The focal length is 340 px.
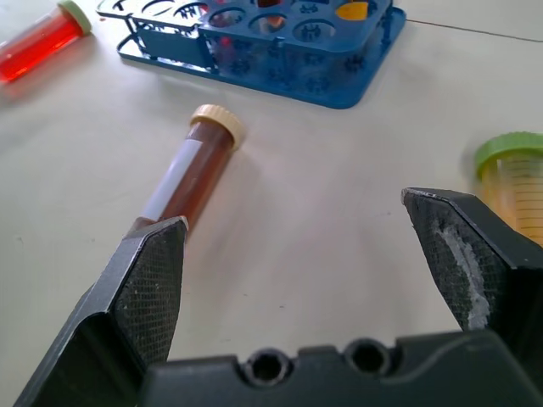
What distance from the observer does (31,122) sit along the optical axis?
26.7 centimetres

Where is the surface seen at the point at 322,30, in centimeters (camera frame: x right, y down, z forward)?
(3.6, -11.1, 21.6)

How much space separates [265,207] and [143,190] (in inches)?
3.12

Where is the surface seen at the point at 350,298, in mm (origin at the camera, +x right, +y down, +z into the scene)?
(40, 46, 159)

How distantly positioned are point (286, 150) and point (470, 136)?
113mm

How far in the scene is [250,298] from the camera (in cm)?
16.7

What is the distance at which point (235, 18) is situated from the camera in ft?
0.81

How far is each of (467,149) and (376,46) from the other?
0.10 meters

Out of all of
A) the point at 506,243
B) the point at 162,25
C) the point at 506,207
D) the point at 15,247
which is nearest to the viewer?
the point at 506,243

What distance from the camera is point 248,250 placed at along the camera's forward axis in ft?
0.59

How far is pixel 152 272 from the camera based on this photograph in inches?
3.00

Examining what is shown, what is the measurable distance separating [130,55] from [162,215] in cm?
19.5

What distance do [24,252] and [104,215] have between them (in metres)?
0.05

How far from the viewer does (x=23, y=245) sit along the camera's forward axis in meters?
0.20

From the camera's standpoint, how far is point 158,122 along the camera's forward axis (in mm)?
249

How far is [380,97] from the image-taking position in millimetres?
233

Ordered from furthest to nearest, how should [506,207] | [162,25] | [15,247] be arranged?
[162,25], [15,247], [506,207]

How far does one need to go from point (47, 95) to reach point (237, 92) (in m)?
0.17

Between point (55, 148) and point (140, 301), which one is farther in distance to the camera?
point (55, 148)

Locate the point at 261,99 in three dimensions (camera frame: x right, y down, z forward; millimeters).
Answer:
(-4, -77, 249)

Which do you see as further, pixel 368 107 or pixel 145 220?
pixel 368 107

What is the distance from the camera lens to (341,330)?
15.2cm
